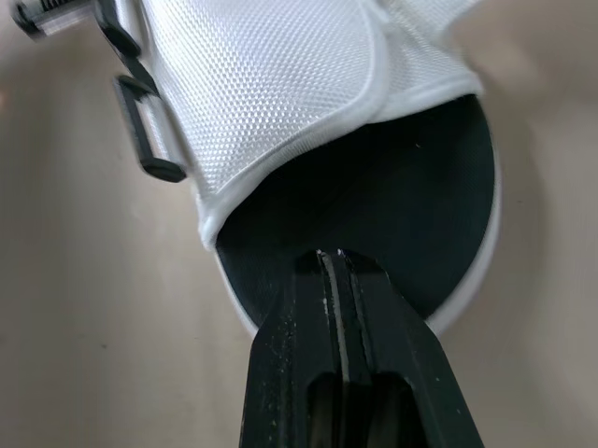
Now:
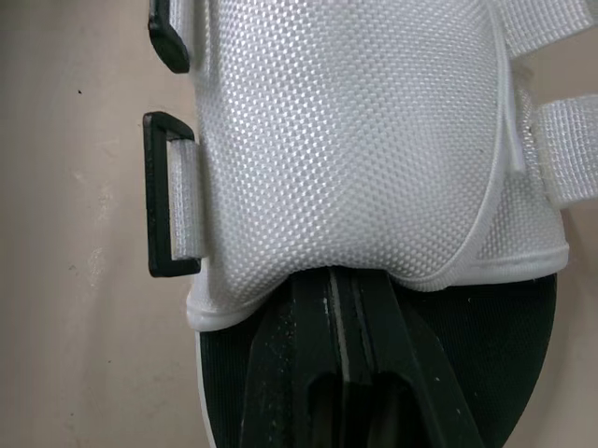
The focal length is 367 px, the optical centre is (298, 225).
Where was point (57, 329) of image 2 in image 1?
[142, 306]
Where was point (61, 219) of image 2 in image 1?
[127, 233]
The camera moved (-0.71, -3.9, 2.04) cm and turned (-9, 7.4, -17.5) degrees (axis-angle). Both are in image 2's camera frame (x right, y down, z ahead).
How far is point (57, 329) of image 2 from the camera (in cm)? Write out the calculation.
Same point in image 1: (142, 306)
Lens distortion: small
Corrected for the turn = (142, 306) rotated by (9, -7.4, 17.5) degrees = (76, 191)
Parallax in y = 191 - 329 = -138 px
Pixels from centre = 191 - 225 = -34 px
Depth = (focal length * move down - pixels from centre * move ahead) / parallax = (367 * (-3.9) - (-34) * 2.04) / (-138) = (-1431.3 - (-69.36)) / (-138) = -1361.94 / (-138) = 9.9 cm
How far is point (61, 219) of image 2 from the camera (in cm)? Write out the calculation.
Same point in image 1: (127, 233)
Lens distortion: small
Corrected for the turn = (127, 233) rotated by (9, -7.4, 17.5) degrees = (77, 110)
Parallax in y = 110 - 219 = -109 px
Pixels from centre = 110 - 225 = -115 px
Depth = (focal length * move down - pixels from centre * move ahead) / parallax = (367 * (-3.9) - (-115) * 2.04) / (-109) = (-1431.3 - (-234.6)) / (-109) = -1196.7 / (-109) = 11.0 cm
